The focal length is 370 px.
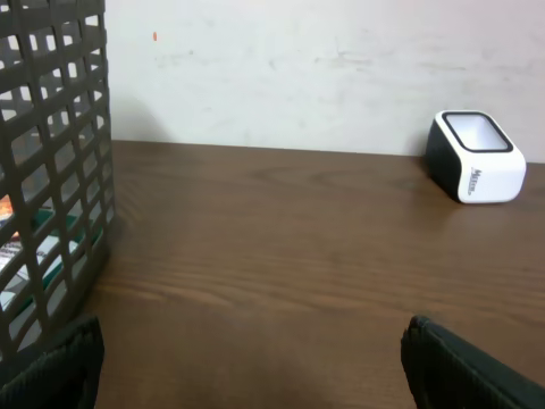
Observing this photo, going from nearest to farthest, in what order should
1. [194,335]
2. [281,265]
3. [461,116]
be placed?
1. [194,335]
2. [281,265]
3. [461,116]

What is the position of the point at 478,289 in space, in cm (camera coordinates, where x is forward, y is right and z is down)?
(35.5, 19.2, 7.9)

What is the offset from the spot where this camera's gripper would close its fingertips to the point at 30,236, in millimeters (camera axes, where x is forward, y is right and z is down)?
(109, -134, -15)

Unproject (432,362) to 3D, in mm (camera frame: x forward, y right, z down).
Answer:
(83, 35, 35)

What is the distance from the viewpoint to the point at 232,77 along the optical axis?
563mm

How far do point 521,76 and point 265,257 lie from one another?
0.474 m

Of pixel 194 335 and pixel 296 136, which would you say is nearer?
pixel 194 335

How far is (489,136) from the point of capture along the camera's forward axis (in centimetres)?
50.7

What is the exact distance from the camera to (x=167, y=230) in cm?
40.4

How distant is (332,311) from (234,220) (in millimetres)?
162

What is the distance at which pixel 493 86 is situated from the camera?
1.841 ft

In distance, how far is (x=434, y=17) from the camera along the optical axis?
1.695 feet

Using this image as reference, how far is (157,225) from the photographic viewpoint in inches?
16.20

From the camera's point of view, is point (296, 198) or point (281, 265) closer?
point (281, 265)

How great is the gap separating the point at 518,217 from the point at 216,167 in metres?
0.401

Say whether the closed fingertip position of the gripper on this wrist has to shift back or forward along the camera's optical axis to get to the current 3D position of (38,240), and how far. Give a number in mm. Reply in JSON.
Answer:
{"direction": "forward", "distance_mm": 118}

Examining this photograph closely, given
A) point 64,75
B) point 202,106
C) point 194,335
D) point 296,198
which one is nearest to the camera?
point 64,75

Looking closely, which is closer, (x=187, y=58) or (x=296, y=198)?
(x=296, y=198)

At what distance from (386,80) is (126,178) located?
1.330 ft

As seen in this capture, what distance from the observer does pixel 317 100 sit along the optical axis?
577 millimetres

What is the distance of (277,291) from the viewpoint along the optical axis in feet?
1.100

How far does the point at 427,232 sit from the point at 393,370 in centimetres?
20.2

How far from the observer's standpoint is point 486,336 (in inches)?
12.06

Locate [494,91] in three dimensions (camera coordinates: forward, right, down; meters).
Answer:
(0.565, 0.329, -0.168)

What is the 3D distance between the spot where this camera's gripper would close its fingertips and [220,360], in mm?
196

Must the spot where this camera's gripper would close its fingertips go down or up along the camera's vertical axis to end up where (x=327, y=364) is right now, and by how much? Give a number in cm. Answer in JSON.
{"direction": "down", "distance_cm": 8.4}

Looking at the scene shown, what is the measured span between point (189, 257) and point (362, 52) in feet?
1.273
